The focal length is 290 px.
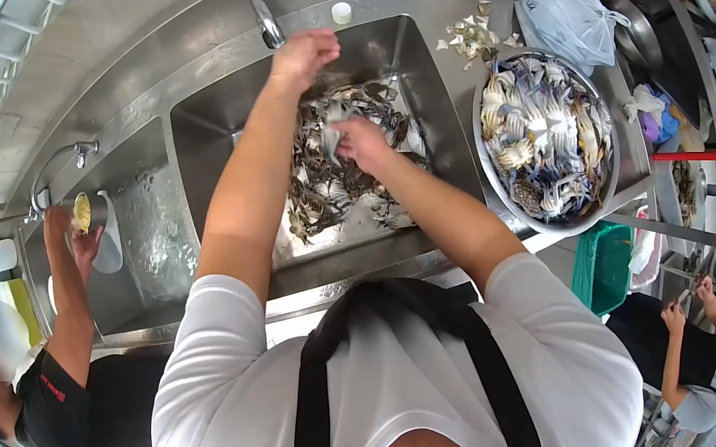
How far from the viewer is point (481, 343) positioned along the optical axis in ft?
0.694

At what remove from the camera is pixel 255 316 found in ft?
0.823

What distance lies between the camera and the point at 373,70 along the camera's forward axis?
824 millimetres

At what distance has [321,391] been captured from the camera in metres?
0.194

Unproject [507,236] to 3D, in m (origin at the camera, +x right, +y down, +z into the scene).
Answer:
(0.192, 0.017, 0.333)

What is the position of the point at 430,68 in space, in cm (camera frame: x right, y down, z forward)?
(15.7, -33.4, 54.1)

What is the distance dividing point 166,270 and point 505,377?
38.37 inches

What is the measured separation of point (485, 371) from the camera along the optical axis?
0.599ft

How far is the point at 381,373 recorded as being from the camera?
0.206 meters

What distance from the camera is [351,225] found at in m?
0.909

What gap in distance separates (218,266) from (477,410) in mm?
277

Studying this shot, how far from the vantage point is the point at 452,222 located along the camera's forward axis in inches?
14.35

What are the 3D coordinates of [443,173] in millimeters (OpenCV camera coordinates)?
(254, -146, 819)

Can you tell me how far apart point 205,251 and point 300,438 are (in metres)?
0.226

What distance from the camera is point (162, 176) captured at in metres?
0.751

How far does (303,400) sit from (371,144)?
0.382 metres
